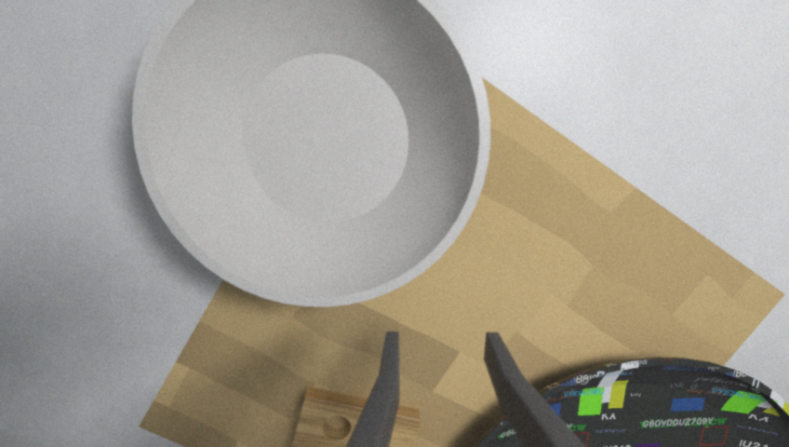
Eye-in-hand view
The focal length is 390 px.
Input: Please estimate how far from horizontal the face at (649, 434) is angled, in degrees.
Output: 0 deg
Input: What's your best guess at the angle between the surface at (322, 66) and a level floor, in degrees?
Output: 0 deg
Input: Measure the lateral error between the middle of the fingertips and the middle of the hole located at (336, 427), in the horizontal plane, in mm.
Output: 108 mm
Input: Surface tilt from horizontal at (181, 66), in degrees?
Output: 60 deg
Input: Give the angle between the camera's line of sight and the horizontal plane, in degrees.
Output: 76 deg
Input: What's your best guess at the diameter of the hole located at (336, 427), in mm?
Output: 18 mm
